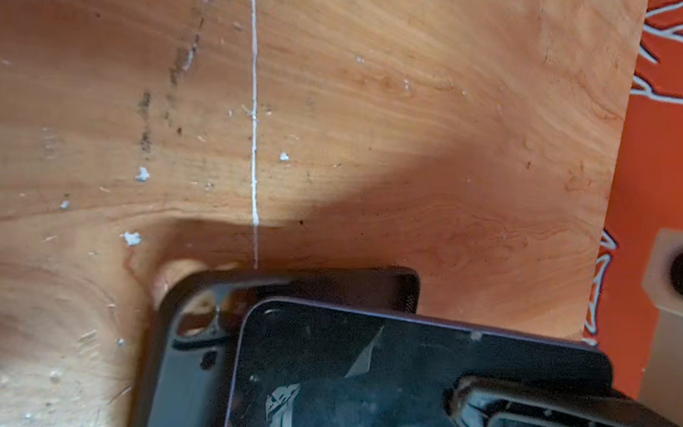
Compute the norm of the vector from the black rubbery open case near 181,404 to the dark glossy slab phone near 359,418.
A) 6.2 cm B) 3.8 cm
A
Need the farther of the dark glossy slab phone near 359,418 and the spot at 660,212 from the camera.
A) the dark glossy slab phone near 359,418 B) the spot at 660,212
B
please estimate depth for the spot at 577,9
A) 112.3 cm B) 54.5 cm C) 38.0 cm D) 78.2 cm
C
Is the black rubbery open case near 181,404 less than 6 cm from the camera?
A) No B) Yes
A
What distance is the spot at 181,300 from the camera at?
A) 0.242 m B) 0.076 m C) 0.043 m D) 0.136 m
D
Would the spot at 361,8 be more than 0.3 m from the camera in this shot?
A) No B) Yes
A
